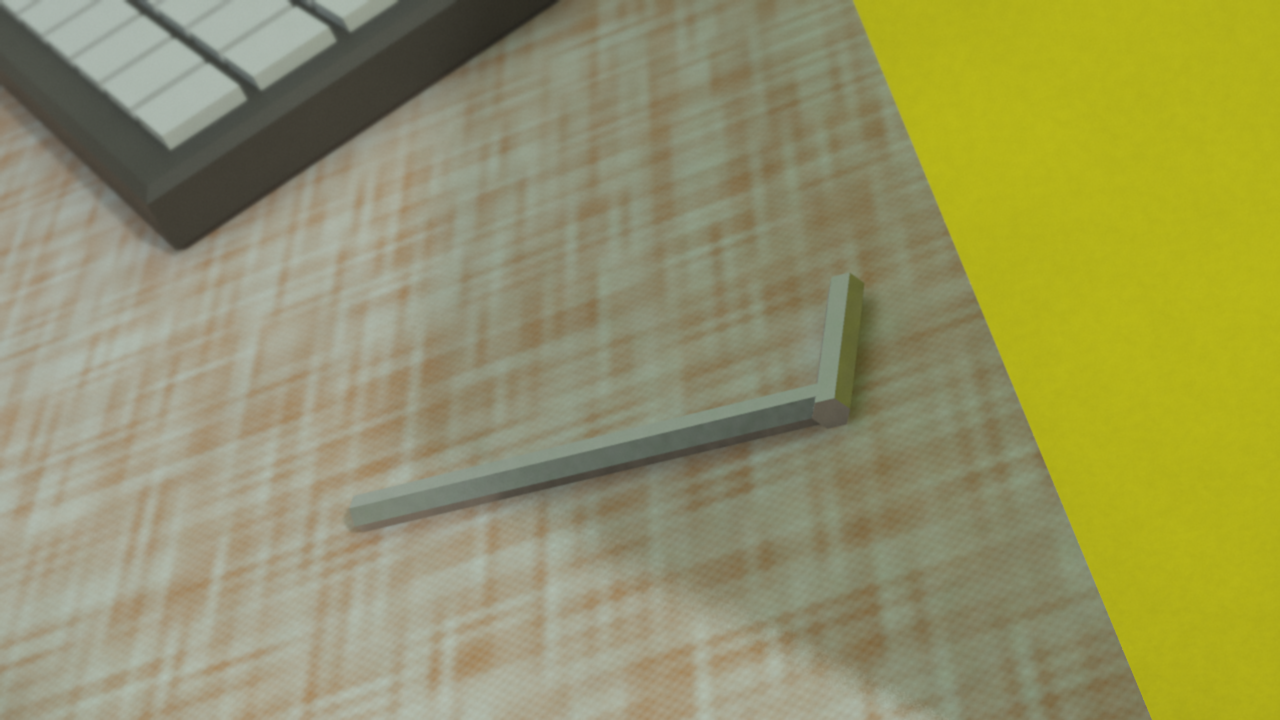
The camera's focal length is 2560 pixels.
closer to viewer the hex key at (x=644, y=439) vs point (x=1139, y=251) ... point (x=1139, y=251)
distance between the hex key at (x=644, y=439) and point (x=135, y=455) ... 9.8 centimetres
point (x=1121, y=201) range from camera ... 20.6 centimetres
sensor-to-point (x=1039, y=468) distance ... 30.6 centimetres
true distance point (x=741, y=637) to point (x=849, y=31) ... 13.7 centimetres
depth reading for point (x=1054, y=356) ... 21.5 centimetres
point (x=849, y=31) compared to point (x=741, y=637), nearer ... point (x=741, y=637)
